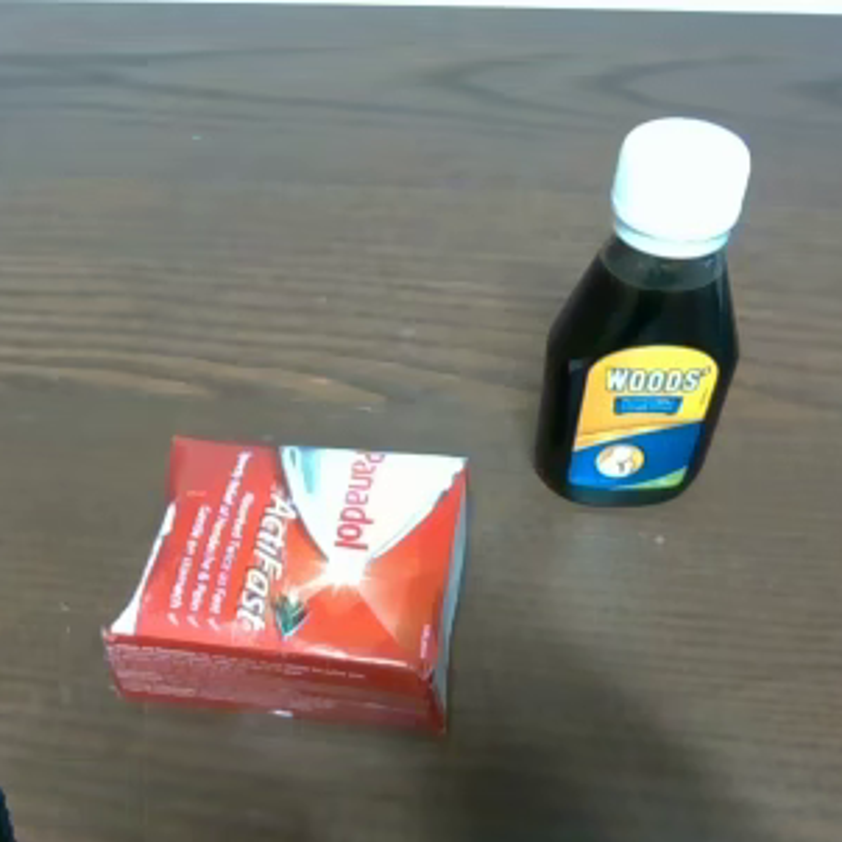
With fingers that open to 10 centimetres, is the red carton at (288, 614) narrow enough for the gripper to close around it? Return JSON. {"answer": true}
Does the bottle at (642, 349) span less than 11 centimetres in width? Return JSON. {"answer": true}
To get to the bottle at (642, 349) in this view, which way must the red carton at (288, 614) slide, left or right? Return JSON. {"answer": "right"}
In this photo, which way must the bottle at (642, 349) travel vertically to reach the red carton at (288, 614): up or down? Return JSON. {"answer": "down"}
